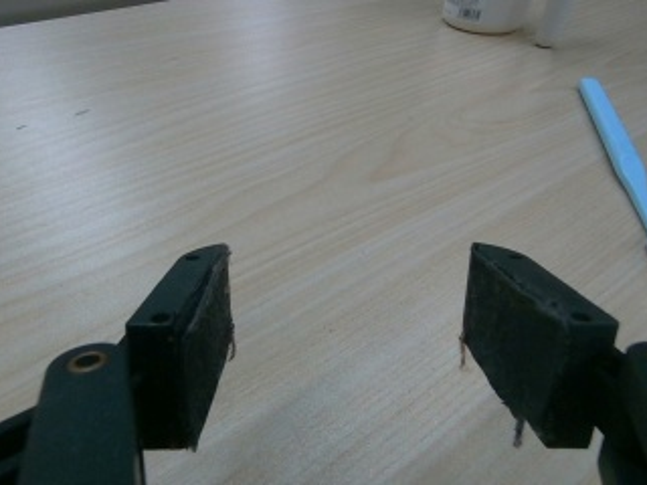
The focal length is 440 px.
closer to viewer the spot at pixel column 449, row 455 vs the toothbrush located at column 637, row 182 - The spot at pixel column 449, row 455.
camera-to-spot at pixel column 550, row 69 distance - 32 cm.
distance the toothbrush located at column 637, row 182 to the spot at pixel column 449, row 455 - 16 cm.
